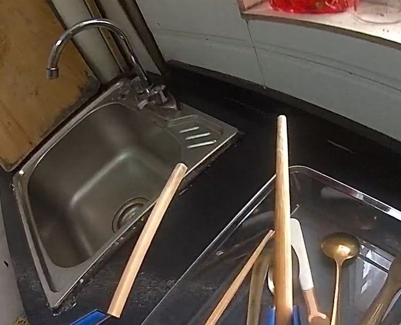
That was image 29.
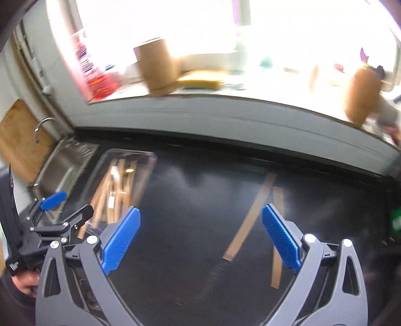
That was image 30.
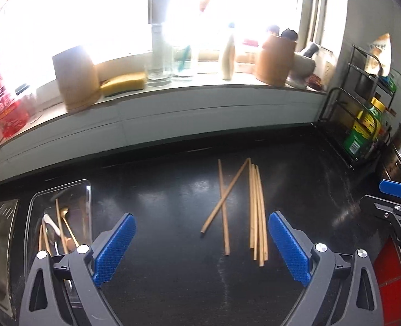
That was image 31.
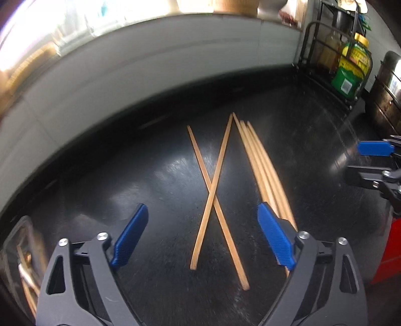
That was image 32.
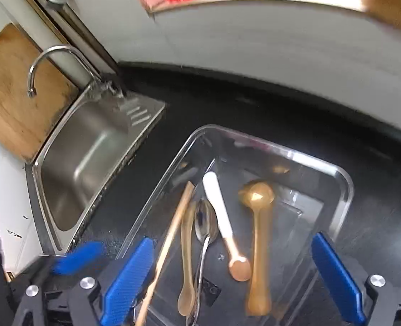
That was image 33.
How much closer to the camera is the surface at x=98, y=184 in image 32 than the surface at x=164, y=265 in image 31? 6.2 centimeters
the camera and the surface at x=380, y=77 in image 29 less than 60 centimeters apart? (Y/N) Y
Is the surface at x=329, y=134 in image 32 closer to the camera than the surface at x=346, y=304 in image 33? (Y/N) N
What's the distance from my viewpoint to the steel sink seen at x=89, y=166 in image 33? 74.2 centimeters
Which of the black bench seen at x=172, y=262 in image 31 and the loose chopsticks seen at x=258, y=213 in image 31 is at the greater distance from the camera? the loose chopsticks
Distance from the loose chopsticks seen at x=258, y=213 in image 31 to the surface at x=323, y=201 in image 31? 20.1 centimeters
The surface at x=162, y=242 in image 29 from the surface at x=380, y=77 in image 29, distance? 33.2 centimeters
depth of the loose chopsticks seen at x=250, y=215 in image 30 31.5 centimeters
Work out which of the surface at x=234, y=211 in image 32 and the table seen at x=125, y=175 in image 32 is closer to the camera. the surface at x=234, y=211 in image 32
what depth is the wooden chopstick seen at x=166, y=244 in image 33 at 24.7 centimeters
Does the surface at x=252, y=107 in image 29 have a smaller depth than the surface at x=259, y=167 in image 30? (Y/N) N
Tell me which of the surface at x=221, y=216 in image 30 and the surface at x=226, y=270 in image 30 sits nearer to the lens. the surface at x=226, y=270 in image 30
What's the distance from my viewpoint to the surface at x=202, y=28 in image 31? 32.1 centimeters
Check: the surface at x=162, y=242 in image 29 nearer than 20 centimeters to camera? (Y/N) N
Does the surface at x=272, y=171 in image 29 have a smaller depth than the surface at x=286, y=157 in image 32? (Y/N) N
